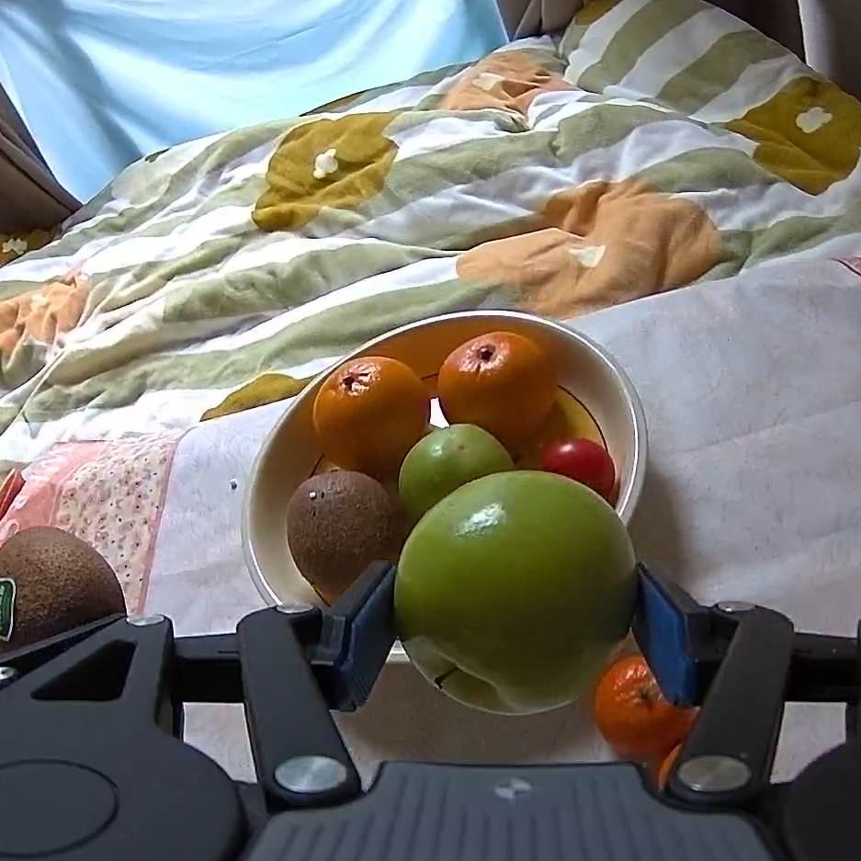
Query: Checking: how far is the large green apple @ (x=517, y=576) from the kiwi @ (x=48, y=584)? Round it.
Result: They're about 5 in apart.
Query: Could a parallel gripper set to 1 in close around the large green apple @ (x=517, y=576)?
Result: No
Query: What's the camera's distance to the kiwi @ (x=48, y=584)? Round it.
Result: It's about 6 in away.
